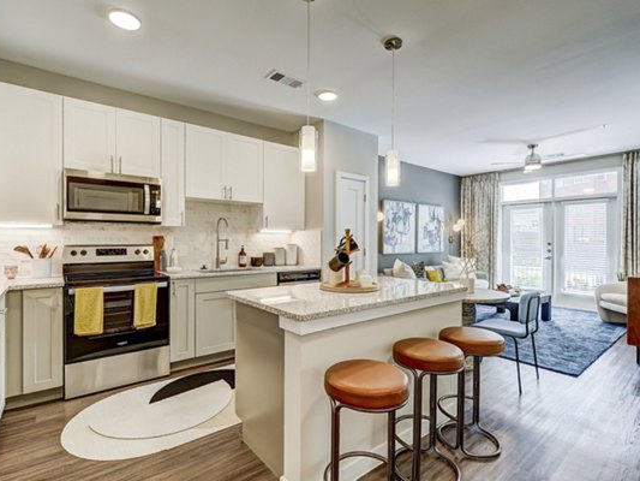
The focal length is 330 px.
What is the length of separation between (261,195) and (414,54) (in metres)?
2.20

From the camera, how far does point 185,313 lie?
10.5 feet

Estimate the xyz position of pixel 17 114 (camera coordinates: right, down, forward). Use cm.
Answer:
(-240, -100, 258)

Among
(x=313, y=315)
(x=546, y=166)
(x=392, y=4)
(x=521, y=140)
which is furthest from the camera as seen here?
(x=546, y=166)

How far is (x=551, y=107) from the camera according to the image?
3821mm

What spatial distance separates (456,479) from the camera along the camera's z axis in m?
1.82

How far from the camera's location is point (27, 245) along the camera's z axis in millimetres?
2874

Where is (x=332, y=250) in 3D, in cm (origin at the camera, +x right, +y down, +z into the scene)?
(15, 13, 430)

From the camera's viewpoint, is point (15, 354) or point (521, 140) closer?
point (15, 354)

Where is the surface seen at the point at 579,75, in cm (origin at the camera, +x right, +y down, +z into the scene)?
(233, -149, 309)

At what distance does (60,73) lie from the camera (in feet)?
9.72

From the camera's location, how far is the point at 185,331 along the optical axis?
321cm

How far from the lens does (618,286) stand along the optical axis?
206 inches

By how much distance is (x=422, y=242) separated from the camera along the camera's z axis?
6807 mm

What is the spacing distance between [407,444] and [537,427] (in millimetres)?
1022

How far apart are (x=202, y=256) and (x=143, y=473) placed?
2394 mm

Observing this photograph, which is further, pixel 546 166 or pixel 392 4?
pixel 546 166

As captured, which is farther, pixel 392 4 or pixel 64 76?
pixel 64 76

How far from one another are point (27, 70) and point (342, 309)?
343 centimetres

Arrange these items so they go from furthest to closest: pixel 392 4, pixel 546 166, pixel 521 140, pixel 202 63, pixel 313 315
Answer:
pixel 546 166 → pixel 521 140 → pixel 202 63 → pixel 392 4 → pixel 313 315

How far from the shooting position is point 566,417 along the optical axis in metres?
2.48

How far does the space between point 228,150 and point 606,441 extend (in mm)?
4001

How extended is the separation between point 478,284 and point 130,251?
18.3 ft
